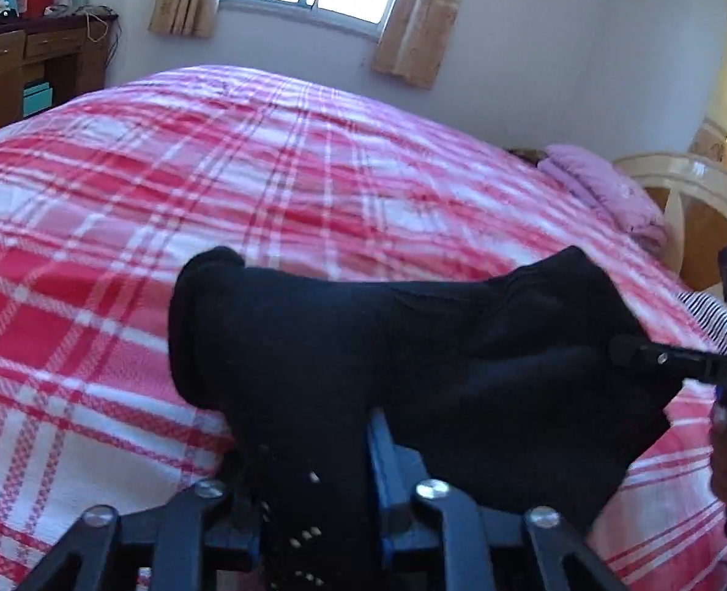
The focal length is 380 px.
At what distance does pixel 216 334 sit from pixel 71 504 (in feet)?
0.251

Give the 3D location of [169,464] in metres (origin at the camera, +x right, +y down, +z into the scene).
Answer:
(-0.065, 0.057, 0.106)

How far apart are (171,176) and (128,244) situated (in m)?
0.117

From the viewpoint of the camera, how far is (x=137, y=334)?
0.142 m

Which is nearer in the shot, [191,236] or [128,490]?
[128,490]

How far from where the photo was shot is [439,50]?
1756mm

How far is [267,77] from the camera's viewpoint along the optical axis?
100.9 cm

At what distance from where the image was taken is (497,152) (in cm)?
128.5

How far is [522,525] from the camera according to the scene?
0.069 meters

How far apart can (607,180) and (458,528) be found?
1508 mm

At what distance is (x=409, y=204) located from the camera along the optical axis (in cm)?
40.9

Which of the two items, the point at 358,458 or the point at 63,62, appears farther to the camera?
the point at 63,62

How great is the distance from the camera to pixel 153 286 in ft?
0.550

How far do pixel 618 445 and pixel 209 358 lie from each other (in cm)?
22.3

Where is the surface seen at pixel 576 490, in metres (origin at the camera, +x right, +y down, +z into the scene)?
(0.106, 0.090, 0.141)

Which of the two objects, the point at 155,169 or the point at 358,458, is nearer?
the point at 358,458

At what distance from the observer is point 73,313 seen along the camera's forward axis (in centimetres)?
13.1

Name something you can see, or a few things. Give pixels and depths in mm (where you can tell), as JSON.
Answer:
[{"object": "pink pillow", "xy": [607, 193], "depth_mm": 1133}, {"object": "black pants", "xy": [393, 346]}, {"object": "cream headboard", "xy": [699, 199]}, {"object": "red plaid bed", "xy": [87, 248], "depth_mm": 166}]
